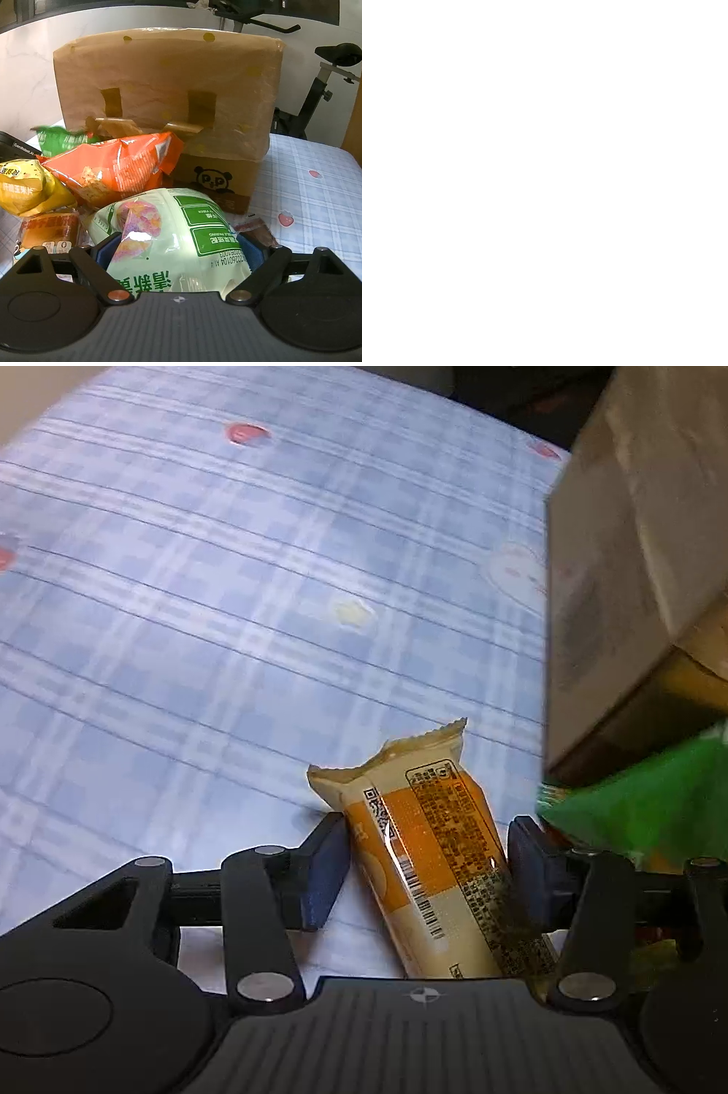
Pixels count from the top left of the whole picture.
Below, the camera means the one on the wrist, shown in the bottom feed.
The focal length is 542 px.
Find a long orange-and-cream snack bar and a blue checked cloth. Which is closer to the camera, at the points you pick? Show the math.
Long orange-and-cream snack bar: pixel (429, 846), depth ≈ 13.8 cm
Blue checked cloth: pixel (146, 611), depth ≈ 20.7 cm
Depths: 13.8 < 20.7
Closer: long orange-and-cream snack bar
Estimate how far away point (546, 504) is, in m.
0.351
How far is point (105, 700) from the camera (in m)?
0.179
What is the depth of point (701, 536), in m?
0.148
